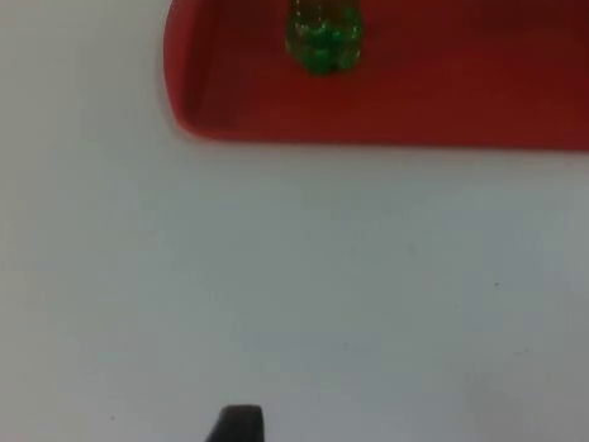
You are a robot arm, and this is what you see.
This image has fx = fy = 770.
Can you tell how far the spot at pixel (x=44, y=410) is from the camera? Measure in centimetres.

43.9 centimetres

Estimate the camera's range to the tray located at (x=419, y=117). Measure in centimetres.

58.6 centimetres

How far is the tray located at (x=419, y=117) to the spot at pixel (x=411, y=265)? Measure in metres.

0.138 metres

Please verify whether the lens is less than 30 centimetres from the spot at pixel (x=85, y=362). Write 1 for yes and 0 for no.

0

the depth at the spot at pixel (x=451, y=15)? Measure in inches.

26.3 inches

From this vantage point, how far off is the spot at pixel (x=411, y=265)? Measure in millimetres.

501 millimetres

